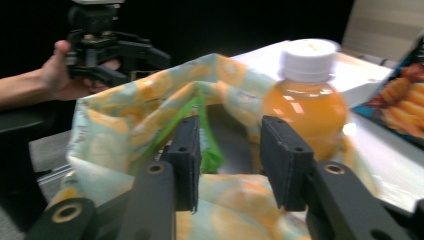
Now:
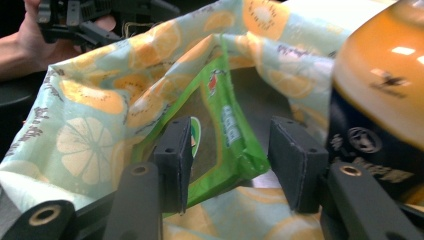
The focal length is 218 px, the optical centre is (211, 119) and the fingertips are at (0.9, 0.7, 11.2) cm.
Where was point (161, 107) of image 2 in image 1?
[154, 131]
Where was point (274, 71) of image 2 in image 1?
[235, 108]
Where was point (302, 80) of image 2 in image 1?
[253, 115]
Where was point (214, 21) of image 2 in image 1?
[196, 71]
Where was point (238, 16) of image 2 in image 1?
[213, 68]
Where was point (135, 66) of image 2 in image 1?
[137, 101]
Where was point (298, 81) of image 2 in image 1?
[250, 115]
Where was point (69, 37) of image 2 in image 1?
[86, 75]
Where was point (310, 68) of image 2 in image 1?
[257, 107]
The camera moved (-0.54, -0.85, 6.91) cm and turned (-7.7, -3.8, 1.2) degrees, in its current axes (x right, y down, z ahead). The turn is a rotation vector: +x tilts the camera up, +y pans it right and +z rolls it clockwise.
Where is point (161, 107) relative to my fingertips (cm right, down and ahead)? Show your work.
Same point in image 1: (154, 131)
Lens distortion: small
Without the rotation = (154, 131) rotated by (7.7, 3.8, -1.2) degrees = (169, 103)
Parallax in x = 169 - 161 = 8 px, too small to triangulate
Depth by eye ~ 19.8 cm
Right of the camera = (x - centre x) * depth / focal length = (161 - 211) * 19.8 / 218 = -4.5 cm
Down from the camera = (y - centre y) * depth / focal length = (107 - 119) * 19.8 / 218 = -1.1 cm
Offset = (right, down, depth) - fingertips = (-4.5, -1.1, 19.8) - (0.9, 0.7, 11.2) = (-5.4, -1.8, 8.6) cm
Is that point where the fingertips would close? no
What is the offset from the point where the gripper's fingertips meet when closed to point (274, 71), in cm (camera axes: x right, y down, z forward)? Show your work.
Same point in image 1: (235, 108)
Lens distortion: small
Without the rotation = (235, 108) rotated by (7.7, 3.8, -1.2) degrees = (250, 77)
Parallax in x = 250 - 274 = -24 px
Pixels from centre = 250 - 211 = 39 px
Depth = (focal length * move right - pixels from centre * move ahead) / parallax = (218 * (-0.54) - 39 * 6.91) / (-24) = (-117.72 - 269.49) / (-24) = -387.21 / (-24) = 16.1 cm
Right of the camera = (x - centre x) * depth / focal length = (274 - 211) * 16.1 / 218 = 4.7 cm
Down from the camera = (y - centre y) * depth / focal length = (71 - 119) * 16.1 / 218 = -3.5 cm
Offset = (right, down, depth) - fingertips = (4.7, -3.5, 16.1) - (0.9, 0.7, 11.2) = (3.8, -4.2, 4.9) cm
Is that point where the fingertips would close? no
